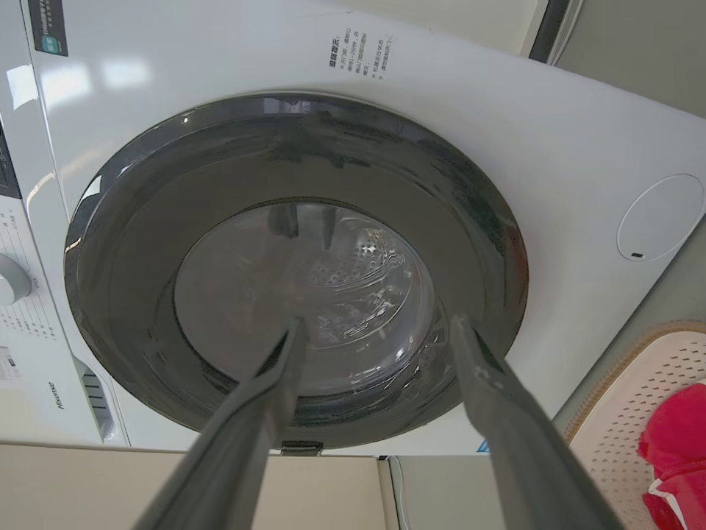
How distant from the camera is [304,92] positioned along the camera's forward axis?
0.25 meters

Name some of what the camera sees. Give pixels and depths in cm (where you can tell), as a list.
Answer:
- basket (640,375): 30.1 cm
- door (294,266)

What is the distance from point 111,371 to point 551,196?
16.54 inches

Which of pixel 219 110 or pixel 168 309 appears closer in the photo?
pixel 219 110

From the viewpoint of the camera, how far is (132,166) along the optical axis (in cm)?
25.4

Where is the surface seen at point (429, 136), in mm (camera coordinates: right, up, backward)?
(55, 91, -252)

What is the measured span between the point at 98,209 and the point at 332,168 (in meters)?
0.17

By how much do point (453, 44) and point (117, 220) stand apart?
272 millimetres

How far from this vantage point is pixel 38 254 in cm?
31.3

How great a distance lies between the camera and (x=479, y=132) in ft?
0.88

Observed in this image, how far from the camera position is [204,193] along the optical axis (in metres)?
0.27

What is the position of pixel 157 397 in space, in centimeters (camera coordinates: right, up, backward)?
(-18.5, -12.6, -35.0)

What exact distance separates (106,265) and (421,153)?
25.6 centimetres

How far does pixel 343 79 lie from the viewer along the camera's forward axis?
251 mm

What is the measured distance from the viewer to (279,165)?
257 mm

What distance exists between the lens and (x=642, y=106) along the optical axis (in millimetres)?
258
